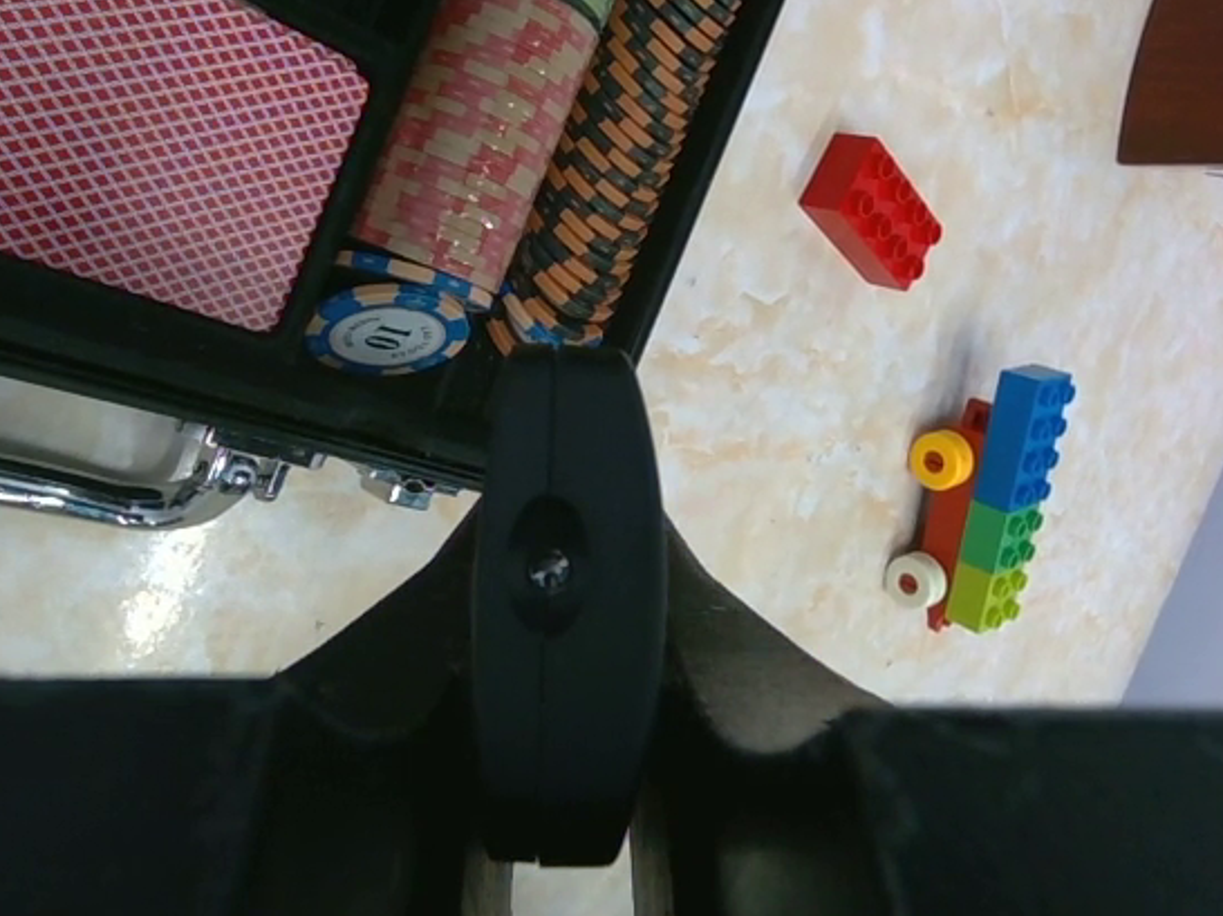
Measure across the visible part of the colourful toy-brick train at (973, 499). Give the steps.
Real size ≈ 13.2 cm
Edges: (942, 628), (1006, 371)
Size in the image = √((1006 - 942)² + (628 - 371)²) = 265 px
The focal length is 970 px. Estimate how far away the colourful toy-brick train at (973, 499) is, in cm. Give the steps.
Depth = focal length · real size / size in the image = 970 · 13.2 / 265 = 48.3 cm
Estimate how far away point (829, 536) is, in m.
0.441
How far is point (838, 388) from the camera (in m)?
0.413
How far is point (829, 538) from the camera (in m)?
0.441
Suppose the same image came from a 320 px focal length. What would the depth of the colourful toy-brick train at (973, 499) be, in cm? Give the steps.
Depth = focal length · real size / size in the image = 320 · 13.2 / 265 = 15.9 cm
